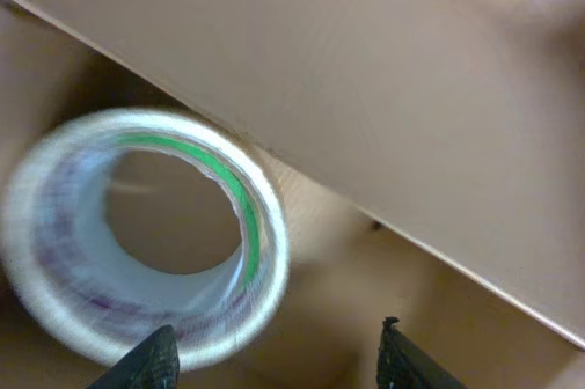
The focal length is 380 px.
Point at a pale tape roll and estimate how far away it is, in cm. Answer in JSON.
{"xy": [95, 296], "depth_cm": 16.1}
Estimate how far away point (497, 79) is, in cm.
12.7
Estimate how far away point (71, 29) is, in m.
0.071
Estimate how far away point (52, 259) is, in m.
0.149
